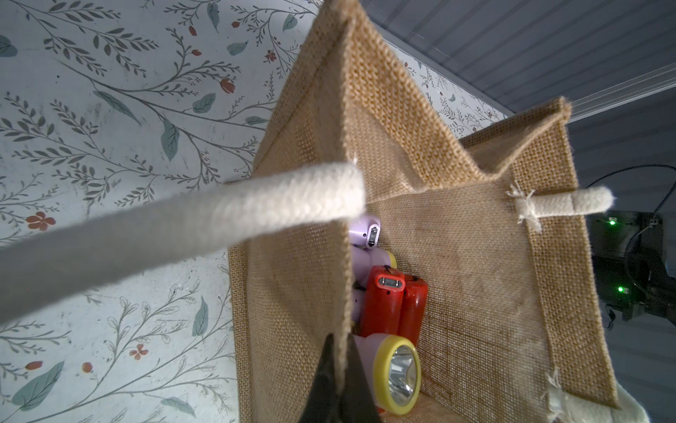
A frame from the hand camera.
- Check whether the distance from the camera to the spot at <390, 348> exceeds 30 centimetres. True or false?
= false
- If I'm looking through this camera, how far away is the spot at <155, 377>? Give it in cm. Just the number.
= 21.9
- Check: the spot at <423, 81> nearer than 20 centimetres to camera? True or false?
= false
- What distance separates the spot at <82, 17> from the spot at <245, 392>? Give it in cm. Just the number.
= 37.7
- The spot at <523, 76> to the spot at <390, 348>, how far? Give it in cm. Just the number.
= 67.0
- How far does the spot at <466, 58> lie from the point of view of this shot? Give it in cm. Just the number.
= 51.6
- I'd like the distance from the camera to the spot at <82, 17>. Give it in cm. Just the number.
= 22.1
